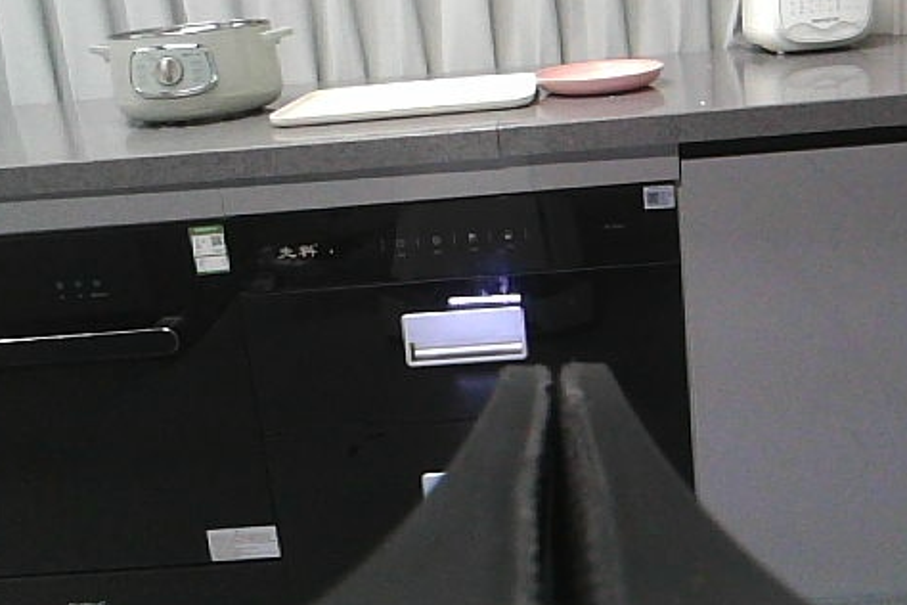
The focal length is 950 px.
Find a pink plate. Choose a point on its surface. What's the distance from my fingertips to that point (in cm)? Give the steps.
Where the fingertips would meet: pixel (557, 435), depth ≈ 12.0 cm
Pink plate: pixel (609, 75), depth ≈ 146.6 cm
Ahead = object depth − fingertip depth = 146.6 − 12.0 = 134.6 cm
Right of the fingertips ≈ 8.1 cm
Down from the fingertips ≈ -22.1 cm
Total distance = √(ahead² + right² + down²) = √(134.6² + 8.1² + (-22.1)²) = 136.6 cm
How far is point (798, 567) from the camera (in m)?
1.358
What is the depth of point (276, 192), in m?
1.220
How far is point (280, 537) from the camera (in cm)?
135.9
